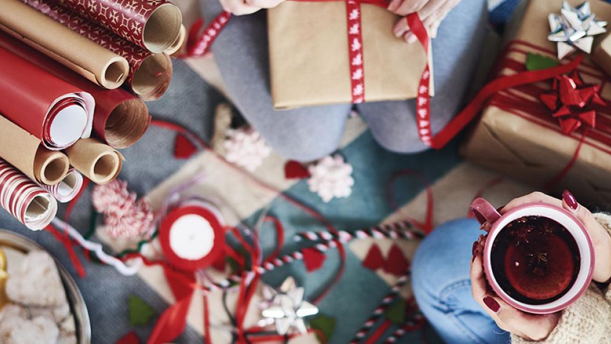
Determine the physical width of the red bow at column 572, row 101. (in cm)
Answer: Somewhere near 6.8 centimetres.
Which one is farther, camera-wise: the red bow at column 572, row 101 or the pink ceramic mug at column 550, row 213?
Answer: The red bow is more distant.
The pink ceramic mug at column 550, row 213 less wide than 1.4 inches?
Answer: no
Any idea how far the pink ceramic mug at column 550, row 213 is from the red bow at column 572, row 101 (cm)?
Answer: Looks like 22.3 centimetres.
